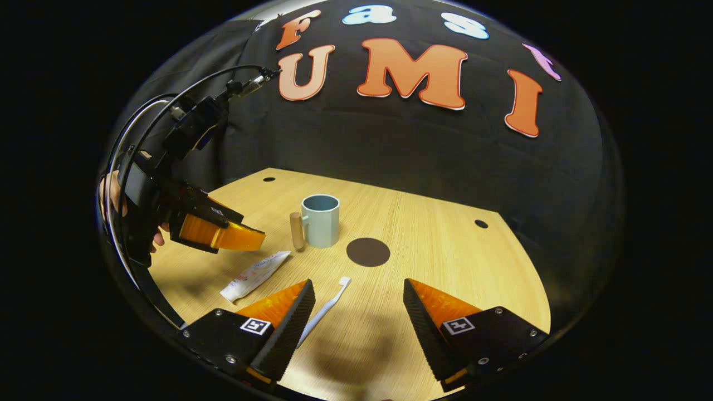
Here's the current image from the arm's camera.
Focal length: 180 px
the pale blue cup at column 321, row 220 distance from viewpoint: 0.320 metres.
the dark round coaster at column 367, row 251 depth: 0.357 metres.
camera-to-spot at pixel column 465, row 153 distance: 0.515 metres.
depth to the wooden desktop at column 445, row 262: 0.334 metres.
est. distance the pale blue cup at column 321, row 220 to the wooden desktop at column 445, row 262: 0.277 metres.
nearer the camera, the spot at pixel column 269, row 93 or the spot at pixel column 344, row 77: The spot at pixel column 344, row 77.
